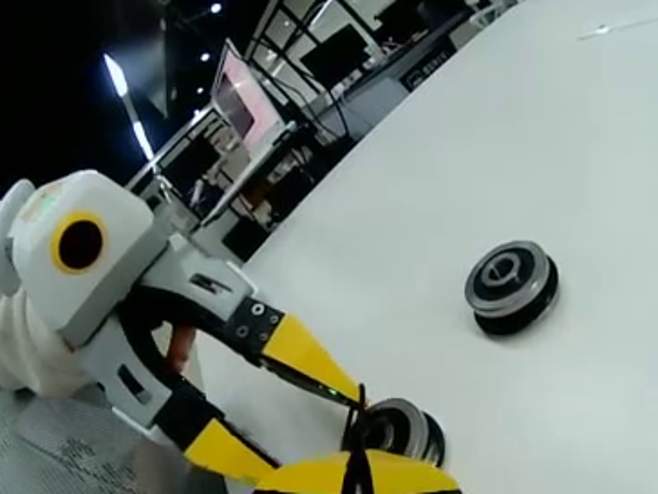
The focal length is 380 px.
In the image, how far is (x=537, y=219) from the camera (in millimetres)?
193

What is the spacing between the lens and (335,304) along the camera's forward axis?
0.301m

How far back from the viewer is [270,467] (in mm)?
127

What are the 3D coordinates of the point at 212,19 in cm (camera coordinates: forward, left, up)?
(365.4, 134.2, 259.7)

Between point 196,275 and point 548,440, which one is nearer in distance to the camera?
point 548,440

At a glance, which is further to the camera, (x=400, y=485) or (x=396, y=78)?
(x=396, y=78)

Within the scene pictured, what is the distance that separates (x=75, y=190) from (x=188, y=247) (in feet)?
0.225

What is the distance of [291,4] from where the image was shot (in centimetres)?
423.4

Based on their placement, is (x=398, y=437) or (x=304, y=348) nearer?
(x=398, y=437)

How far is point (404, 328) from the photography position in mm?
213

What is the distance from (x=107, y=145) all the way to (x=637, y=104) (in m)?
5.290

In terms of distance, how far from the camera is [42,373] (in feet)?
0.640

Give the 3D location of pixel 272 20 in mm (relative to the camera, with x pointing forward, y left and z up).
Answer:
(4658, 825, 3171)

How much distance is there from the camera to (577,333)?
0.408 feet

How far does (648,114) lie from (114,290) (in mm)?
325

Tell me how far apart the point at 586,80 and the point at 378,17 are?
11.823 feet

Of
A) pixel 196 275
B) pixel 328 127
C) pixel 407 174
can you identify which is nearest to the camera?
pixel 196 275

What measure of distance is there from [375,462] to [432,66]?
239.2 cm

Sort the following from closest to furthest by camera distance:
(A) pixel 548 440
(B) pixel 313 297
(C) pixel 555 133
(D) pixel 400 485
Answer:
1. (D) pixel 400 485
2. (A) pixel 548 440
3. (C) pixel 555 133
4. (B) pixel 313 297

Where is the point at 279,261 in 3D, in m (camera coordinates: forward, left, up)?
(0.517, 0.067, -0.019)

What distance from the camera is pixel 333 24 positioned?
13.586 ft

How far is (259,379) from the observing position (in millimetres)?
299

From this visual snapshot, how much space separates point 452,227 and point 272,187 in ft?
12.915
